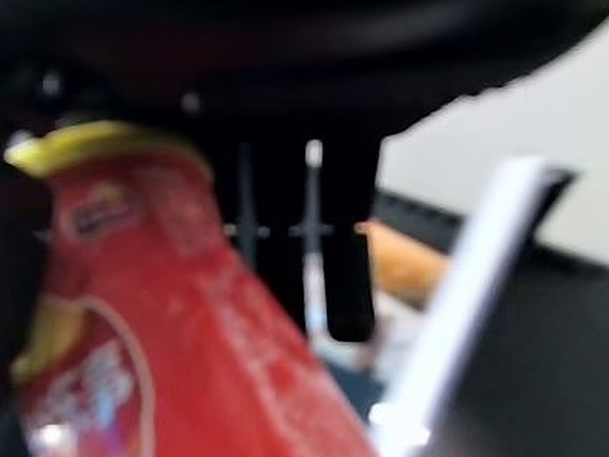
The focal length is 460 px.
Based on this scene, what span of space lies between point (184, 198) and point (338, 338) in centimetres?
6.3

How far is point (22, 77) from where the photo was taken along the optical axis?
0.190 ft

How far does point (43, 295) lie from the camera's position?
74 millimetres

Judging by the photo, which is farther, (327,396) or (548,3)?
(327,396)

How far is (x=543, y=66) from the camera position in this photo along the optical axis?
6.4 centimetres

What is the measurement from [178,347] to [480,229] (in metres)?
0.22

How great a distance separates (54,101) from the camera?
6.3 cm

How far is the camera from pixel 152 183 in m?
0.08

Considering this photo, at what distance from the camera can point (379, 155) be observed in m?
0.11

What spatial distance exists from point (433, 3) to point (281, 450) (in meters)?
0.07

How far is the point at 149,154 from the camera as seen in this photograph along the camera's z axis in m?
0.08

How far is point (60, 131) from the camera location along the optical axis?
7.8 cm

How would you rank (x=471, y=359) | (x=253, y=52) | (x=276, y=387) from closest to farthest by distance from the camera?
(x=253, y=52)
(x=276, y=387)
(x=471, y=359)

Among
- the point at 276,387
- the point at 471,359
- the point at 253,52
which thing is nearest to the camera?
the point at 253,52

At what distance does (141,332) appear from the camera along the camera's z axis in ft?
0.24

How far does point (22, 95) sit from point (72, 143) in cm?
1.8

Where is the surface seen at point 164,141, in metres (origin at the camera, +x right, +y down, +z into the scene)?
(-0.026, -0.016, 0.085)

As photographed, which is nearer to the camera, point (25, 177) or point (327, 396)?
point (25, 177)

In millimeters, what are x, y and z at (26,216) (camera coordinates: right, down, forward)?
(-40, -2, 64)

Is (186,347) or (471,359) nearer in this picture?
(186,347)

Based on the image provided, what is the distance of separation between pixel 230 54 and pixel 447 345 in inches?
9.05

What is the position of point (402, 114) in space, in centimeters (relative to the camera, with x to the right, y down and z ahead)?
(1.5, -1.8, 7.4)

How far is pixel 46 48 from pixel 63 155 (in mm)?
28
